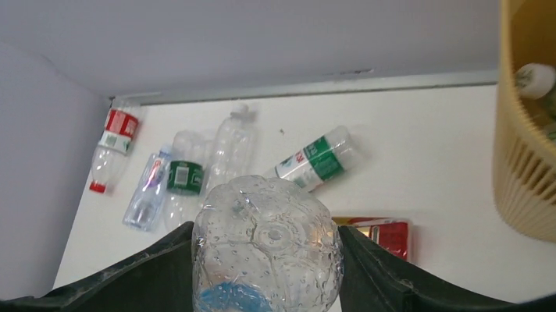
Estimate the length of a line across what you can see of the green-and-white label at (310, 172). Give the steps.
Real size ~ 5.9 cm
Endpoints: (298, 152), (318, 185)
Size in the image = sqrt((318 - 298)**2 + (185 - 152)**2) = 39 px
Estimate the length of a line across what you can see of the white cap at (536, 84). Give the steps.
Real size ~ 3.2 cm
Endpoints: (536, 63), (536, 98)
Size in the image = 98 - 63 = 35 px
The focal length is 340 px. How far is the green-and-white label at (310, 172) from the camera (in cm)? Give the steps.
Distance from the camera = focal length * real size / size in the image = 340 * 5.9 / 39 = 51.4 cm
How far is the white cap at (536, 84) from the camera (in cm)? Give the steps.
Distance from the camera = focal length * real size / size in the image = 340 * 3.2 / 35 = 31.1 cm
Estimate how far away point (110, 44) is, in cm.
65.7
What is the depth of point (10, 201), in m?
0.732
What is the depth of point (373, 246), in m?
0.109
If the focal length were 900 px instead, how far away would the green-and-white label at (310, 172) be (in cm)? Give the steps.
Distance from the camera = focal length * real size / size in the image = 900 * 5.9 / 39 = 136.2 cm
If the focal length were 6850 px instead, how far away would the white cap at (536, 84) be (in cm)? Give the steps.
Distance from the camera = focal length * real size / size in the image = 6850 * 3.2 / 35 = 626.3 cm
